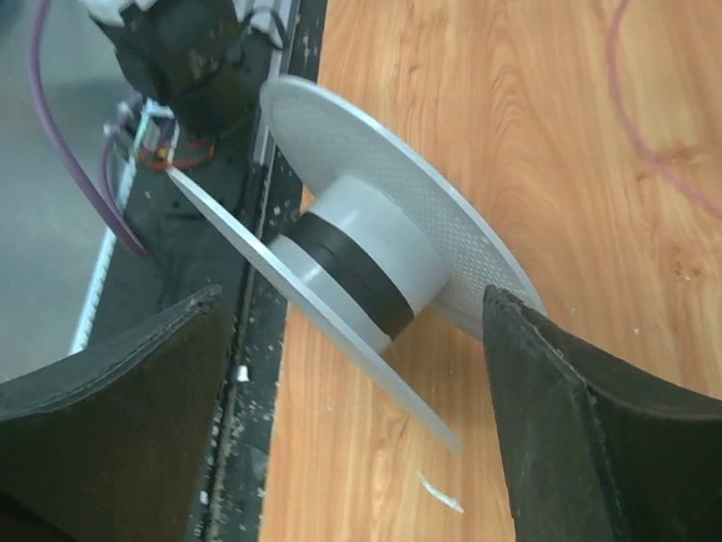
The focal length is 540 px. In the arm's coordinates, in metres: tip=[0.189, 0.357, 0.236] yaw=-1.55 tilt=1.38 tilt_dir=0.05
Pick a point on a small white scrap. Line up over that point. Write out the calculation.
Small white scrap: pixel (438, 495)
Going straight down, the gripper lands at: (415, 430)
Offset right in the picture: about 0.012 m
Offset up in the picture: about -0.037 m
Picture right, in the arm's axes = (cos(yaw), sin(yaw)) = (cos(-1.55), sin(-1.55)) = (0.021, -1.000)
Picture up, in the arm's axes = (-sin(yaw), cos(yaw)) = (1.000, 0.021)
Move = offset right * picture right + offset up * picture up = 0.012 * (0.021, -1.000) + (-0.037) * (1.000, 0.021) = (-0.037, -0.013) m
Target = tip + move = (0.189, 0.357) + (-0.037, -0.013) = (0.152, 0.344) m
Length of the move = sqrt((-0.037)^2 + (-0.013)^2) = 0.039 m
Already lined up (within 0.02 m)? 0.039 >= 0.02, so no
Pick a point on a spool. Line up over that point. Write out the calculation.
Spool: pixel (391, 253)
Going straight down, the gripper lands at: (415, 430)
Offset right in the picture: about 0.004 m
Offset up in the picture: about 0.048 m
Picture right, in the arm's axes = (cos(yaw), sin(yaw)) = (cos(-1.55), sin(-1.55)) = (0.021, -1.000)
Picture up, in the arm's axes = (-sin(yaw), cos(yaw)) = (1.000, 0.021)
Move = offset right * picture right + offset up * picture up = 0.004 * (0.021, -1.000) + 0.048 * (1.000, 0.021) = (0.048, -0.003) m
Target = tip + move = (0.189, 0.357) + (0.048, -0.003) = (0.237, 0.354) m
Length of the move = sqrt(0.048^2 + (-0.003)^2) = 0.048 m
Already lined up (within 0.02 m)? 0.048 >= 0.02, so no
